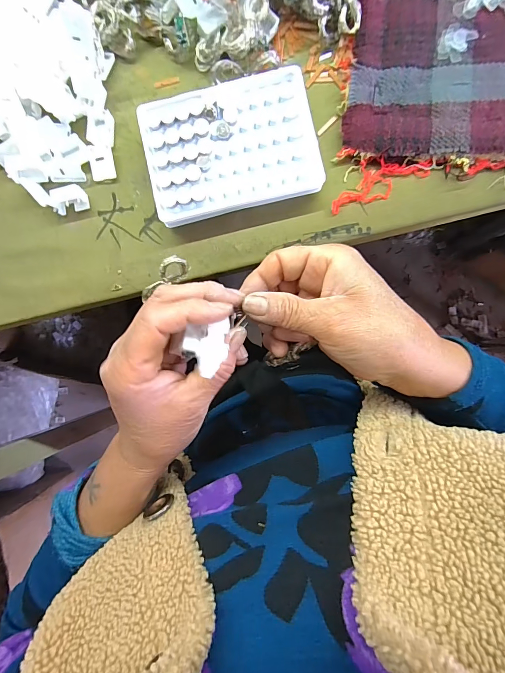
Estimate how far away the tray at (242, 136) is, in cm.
26.4
